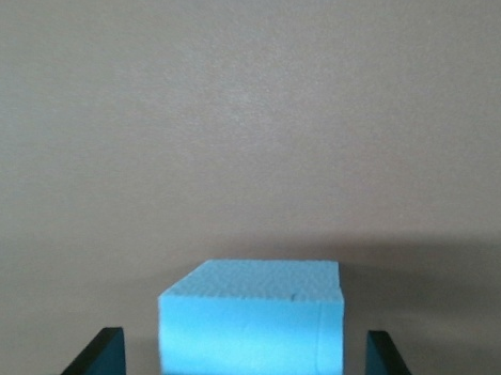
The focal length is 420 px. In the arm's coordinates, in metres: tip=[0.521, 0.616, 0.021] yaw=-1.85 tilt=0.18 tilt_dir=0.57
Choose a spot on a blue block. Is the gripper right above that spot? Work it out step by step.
Blue block: at (250, 328)
Spot straight below the gripper: (248, 339)
Gap right in the picture ≈ 0.009 m
Gap up in the picture ≈ 0.016 m
Picture right, in the arm's axes = (cos(yaw), sin(yaw)) = (cos(-1.85), sin(-1.85)) = (-0.276, -0.961)
Picture up, in the arm's axes = (-sin(yaw), cos(yaw)) = (0.961, -0.276)
Move = gap right * picture right + gap up * picture up = 0.009 * (-0.276, -0.961) + 0.016 * (0.961, -0.276) = (0.013, -0.013) m
Target = tip + move = (0.521, 0.616) + (0.013, -0.013) = (0.534, 0.603) m
Distance to move = sqrt(0.013^2 + (-0.013)^2) = 0.018 m
Lined up (within 0.02 m)? 0.018 < 0.02, so yes
